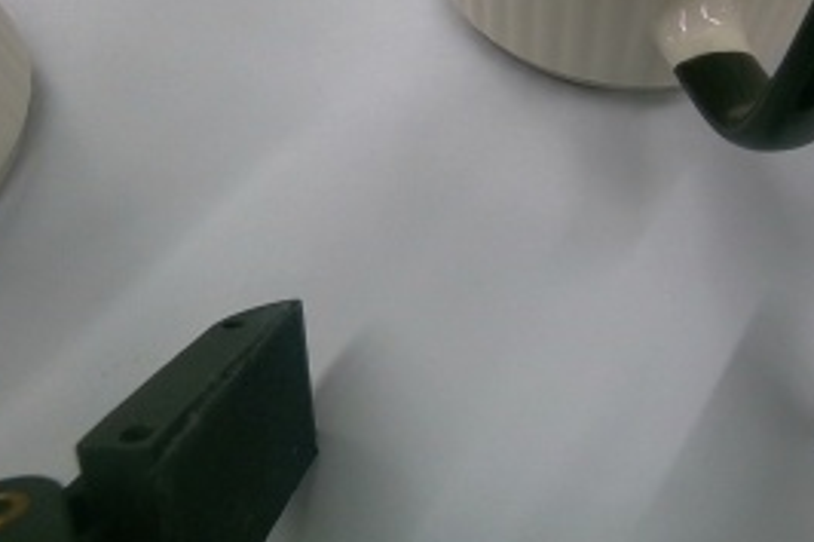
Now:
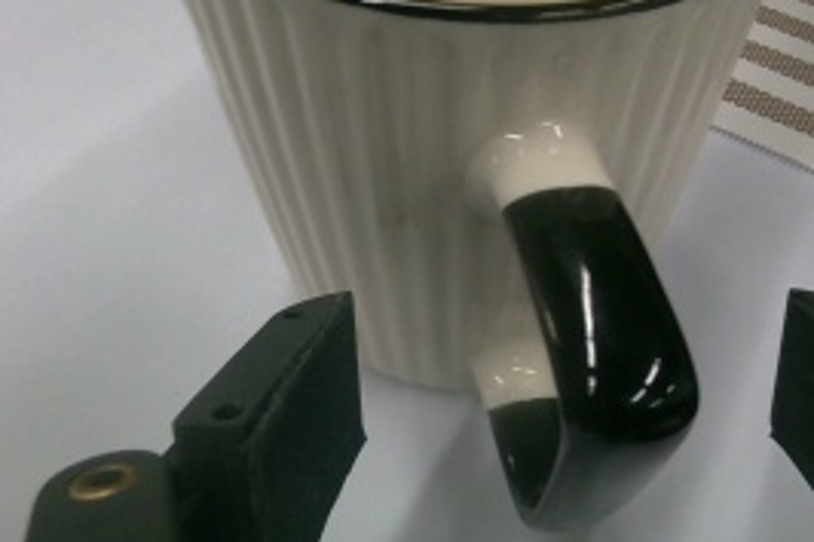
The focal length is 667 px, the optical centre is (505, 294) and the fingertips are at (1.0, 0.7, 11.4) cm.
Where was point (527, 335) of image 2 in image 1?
out of view
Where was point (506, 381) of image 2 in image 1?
[692, 30]
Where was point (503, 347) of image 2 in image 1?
out of view
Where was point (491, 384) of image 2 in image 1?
[677, 36]
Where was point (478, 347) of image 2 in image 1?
[665, 4]
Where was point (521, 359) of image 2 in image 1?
[708, 8]
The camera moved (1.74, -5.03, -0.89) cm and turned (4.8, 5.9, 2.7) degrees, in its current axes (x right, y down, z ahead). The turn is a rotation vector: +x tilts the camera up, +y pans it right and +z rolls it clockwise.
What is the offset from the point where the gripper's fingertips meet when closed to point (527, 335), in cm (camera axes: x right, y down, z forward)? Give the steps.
In image 1: out of view, so can't triangulate
Depth ≈ 12.1 cm
Right of the camera = (x - centre x) · depth / focal length = (527 - 505) · 12.1 / 667 = 0.4 cm
Down from the camera = (y - centre y) · depth / focal length = (335 - 294) · 12.1 / 667 = 0.7 cm
From the fingertips = (right, down, depth) - fingertips = (0.4, 0.7, 12.1) - (1.0, 0.7, 11.4) = (-0.6, 0.0, 0.7) cm
Is that point where the fingertips would close? maybe
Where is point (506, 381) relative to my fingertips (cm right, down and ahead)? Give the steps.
In image 1: (692, 30)
Lens distortion: small
Corrected for the turn = (692, 30) rotated by (-4.8, -5.9, -2.7) degrees = (605, 91)
Shift in y = 91 - 381 = -290 px
Pixels from centre = 91 - 294 = -203 px
Depth = (focal length · move down - pixels from centre · move ahead) / shift = (667 · (-5.03) - (-203) · (-0.89)) / (-290) = (-3355.01 - 180.67) / (-290) = -3535.68 / (-290) = 12.2 cm
Right of the camera = (x - centre x) · depth / focal length = (506 - 505) · 12.2 / 667 = 0.0 cm
Down from the camera = (y - centre y) · depth / focal length = (381 - 294) · 12.2 / 667 = 1.6 cm
From the fingertips = (right, down, depth) - fingertips = (0.0, 1.6, 12.2) - (1.0, 0.7, 11.4) = (-1.0, 0.9, 0.8) cm
Is that point where the fingertips would close? maybe
